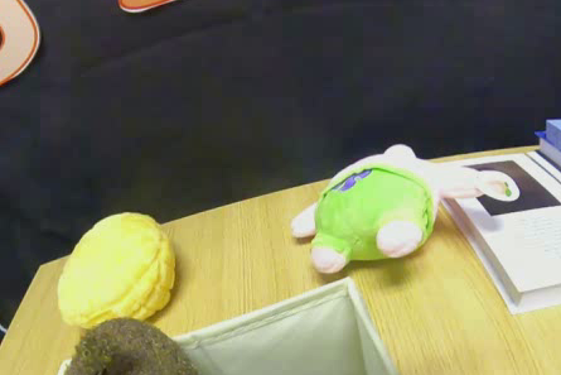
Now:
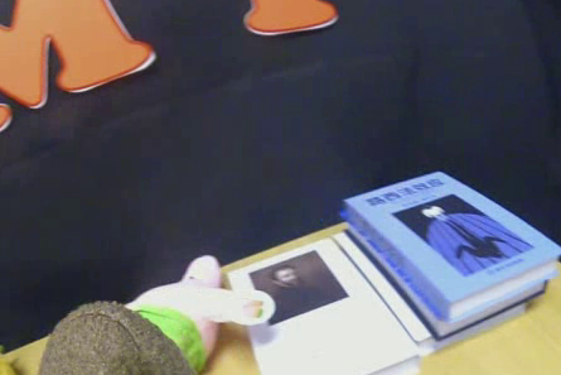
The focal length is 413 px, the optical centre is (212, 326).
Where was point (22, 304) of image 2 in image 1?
[168, 183]
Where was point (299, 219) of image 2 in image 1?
[472, 139]
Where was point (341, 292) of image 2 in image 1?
[552, 199]
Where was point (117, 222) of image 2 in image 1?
[298, 106]
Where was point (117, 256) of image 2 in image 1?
[278, 146]
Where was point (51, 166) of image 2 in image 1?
[233, 38]
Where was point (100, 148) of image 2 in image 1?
[291, 28]
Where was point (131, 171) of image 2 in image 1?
[322, 55]
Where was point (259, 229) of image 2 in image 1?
[440, 138]
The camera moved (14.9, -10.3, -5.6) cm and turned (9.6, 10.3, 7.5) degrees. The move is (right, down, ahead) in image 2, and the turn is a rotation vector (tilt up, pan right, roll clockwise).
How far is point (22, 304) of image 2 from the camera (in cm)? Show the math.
Match in image 1: (168, 183)
Lens distortion: too large to triangulate
Depth ≈ 79.3 cm
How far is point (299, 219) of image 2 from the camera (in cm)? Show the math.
Match in image 1: (472, 139)
Lens distortion: too large to triangulate
Depth ≈ 72.7 cm
